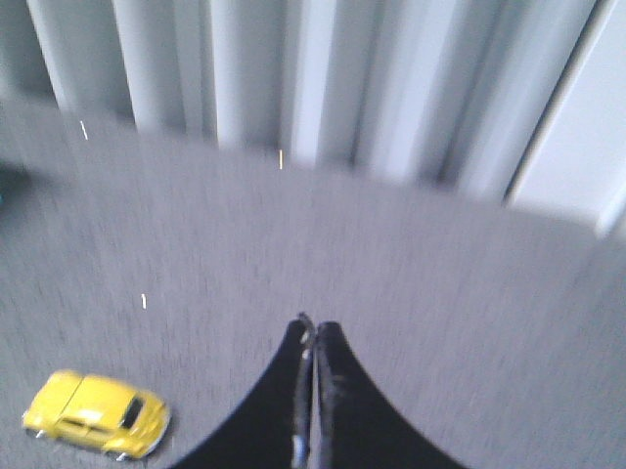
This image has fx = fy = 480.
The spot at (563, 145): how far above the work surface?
10.0 cm.
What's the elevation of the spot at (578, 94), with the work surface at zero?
16.5 cm.
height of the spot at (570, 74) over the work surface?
18.1 cm.
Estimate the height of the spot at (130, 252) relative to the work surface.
0.0 cm.
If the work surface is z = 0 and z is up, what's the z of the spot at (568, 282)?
0.0 cm.
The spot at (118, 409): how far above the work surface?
2.4 cm.
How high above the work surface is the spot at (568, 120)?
13.2 cm.
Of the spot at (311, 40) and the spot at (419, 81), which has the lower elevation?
The spot at (419, 81).
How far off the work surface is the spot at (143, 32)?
14.0 cm.
